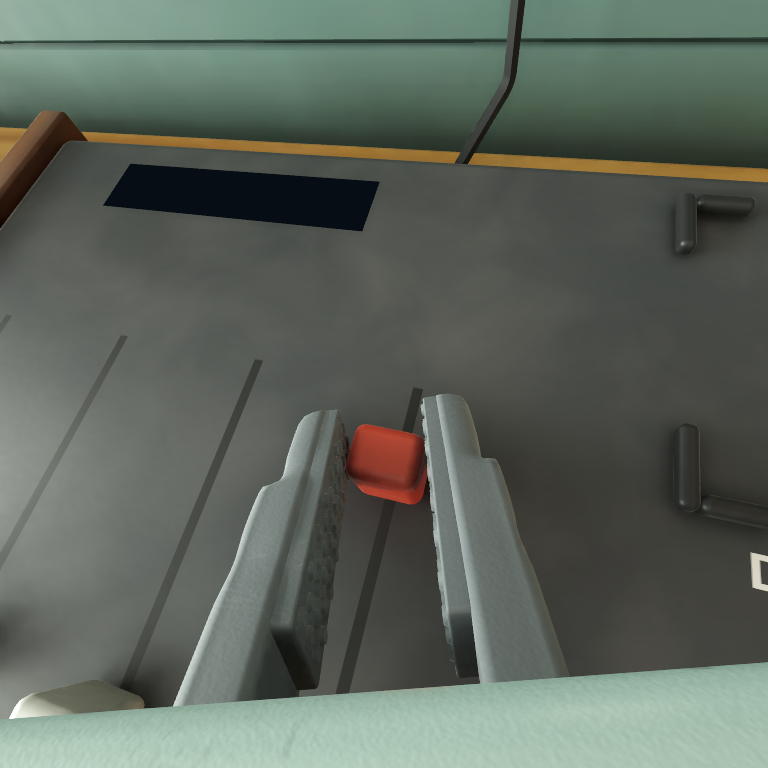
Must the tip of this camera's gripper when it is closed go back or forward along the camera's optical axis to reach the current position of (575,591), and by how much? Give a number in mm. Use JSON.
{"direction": "back", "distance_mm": 24}

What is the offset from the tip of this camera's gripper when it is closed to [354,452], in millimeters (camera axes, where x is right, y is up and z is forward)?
(-8, -13, -27)

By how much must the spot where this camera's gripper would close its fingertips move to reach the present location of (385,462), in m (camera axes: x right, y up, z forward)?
(-0.001, -0.015, -0.029)

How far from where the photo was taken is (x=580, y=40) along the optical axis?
0.734 ft

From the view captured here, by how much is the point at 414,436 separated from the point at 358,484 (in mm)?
20

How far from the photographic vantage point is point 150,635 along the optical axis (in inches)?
4.72

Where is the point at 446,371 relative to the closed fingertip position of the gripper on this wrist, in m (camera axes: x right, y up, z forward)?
(0.019, 0.007, 0.006)

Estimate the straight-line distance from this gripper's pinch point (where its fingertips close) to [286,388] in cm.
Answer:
3.4

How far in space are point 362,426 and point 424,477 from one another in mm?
22

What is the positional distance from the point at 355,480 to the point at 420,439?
1.9 centimetres

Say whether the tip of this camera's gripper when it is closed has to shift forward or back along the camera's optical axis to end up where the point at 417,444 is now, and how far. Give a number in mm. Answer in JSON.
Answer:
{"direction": "back", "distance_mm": 28}

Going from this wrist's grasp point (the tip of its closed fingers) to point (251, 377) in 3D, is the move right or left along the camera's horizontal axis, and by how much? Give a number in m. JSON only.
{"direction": "left", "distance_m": 0.045}

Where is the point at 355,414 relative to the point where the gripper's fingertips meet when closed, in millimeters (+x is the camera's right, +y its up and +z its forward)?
(-10, -6, 4)

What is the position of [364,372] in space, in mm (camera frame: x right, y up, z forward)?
(-6, 4, 145)

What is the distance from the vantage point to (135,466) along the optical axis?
0.14 meters

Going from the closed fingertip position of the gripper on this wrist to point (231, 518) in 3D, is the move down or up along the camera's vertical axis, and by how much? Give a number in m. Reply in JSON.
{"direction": "down", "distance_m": 0.036}

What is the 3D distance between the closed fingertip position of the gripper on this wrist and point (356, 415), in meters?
0.01

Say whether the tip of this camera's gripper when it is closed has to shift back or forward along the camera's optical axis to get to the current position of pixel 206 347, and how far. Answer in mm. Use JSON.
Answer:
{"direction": "forward", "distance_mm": 23}

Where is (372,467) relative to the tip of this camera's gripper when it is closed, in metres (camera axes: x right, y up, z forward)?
(-0.004, -0.016, -0.029)

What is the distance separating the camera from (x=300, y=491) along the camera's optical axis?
8.7 cm
